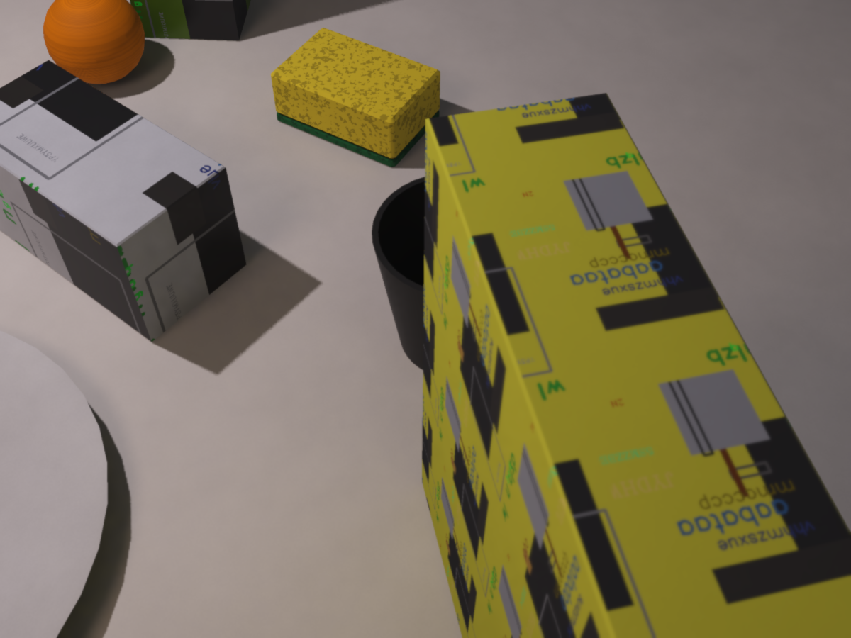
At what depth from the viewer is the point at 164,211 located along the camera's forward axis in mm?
443

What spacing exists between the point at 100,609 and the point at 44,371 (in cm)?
12.2

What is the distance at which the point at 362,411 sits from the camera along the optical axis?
1.513 feet

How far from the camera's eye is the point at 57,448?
0.43m

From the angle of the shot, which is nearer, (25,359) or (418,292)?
(418,292)

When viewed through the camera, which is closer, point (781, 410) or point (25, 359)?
point (781, 410)

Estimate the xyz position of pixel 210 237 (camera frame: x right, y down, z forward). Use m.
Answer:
(-0.111, -0.042, 0.481)

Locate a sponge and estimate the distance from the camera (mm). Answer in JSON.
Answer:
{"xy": [357, 96], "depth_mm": 555}

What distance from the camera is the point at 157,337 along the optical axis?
0.49 metres

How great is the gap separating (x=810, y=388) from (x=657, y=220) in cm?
27.2

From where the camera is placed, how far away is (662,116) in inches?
23.74

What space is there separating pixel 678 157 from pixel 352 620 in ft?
1.14

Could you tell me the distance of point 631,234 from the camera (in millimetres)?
240

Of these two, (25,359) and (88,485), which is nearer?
(88,485)

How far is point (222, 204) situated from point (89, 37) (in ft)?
0.61

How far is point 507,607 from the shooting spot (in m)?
0.28

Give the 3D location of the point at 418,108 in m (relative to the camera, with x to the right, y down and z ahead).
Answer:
(-0.004, -0.127, 0.566)

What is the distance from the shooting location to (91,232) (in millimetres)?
438
